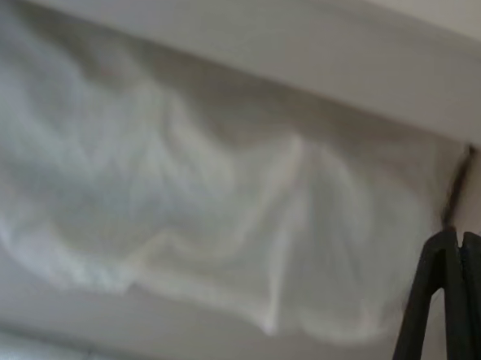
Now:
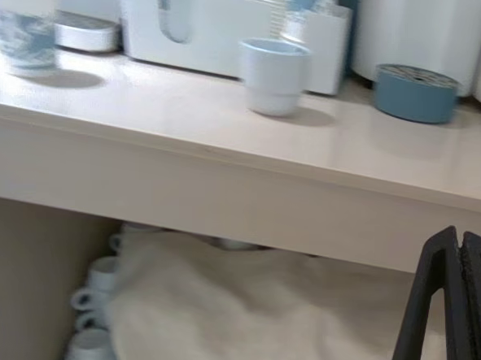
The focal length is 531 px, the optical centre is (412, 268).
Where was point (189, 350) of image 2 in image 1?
[20, 118]
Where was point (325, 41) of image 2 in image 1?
out of view
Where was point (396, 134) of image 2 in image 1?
out of view
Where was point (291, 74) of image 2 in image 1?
out of view
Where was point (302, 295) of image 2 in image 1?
[148, 68]
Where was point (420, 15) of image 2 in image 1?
out of view
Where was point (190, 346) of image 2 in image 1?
[21, 113]
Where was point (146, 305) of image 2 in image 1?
out of view
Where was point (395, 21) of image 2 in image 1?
out of view
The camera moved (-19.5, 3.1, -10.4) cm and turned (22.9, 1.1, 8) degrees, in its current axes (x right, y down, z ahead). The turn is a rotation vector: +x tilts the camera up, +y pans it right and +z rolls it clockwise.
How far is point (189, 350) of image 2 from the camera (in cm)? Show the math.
In image 1: (20, 118)
Lens distortion: small
Without the rotation = (20, 118) rotated by (-22.9, -1.1, -8) degrees = (6, 390)
Disparity in x = 6 - 189 = -183 px
Pixels from centre = 6 - 412 = -406 px
Depth = (focal length * move right - pixels from centre * move ahead) / disparity = (531 * (-19.5) - (-406) * (-10.4)) / (-183) = (-10354.5 - 4222.4) / (-183) = -14576.9 / (-183) = 79.7 cm
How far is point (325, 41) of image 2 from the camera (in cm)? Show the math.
In image 1: out of view, so can't triangulate
Depth by eye ≈ 70.4 cm
